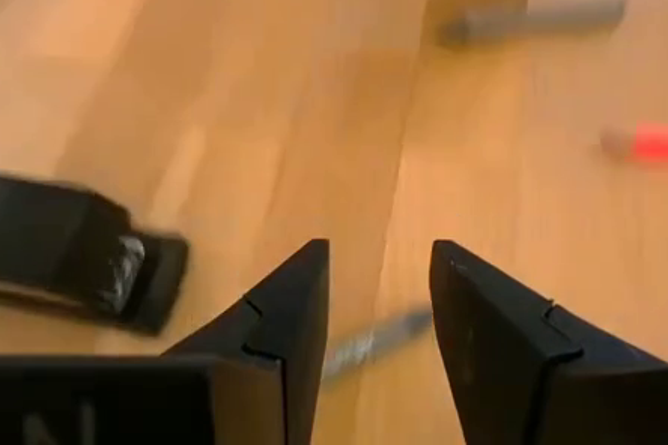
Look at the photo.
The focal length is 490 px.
Along the tool axis, the grey pen at (400, 329) sits beyond the tool tip by 4.2 cm.
Pointing the TCP at the grey pen at (400, 329) means moving it in the image down.
The grey pen at (400, 329) is positioned to the gripper's right.
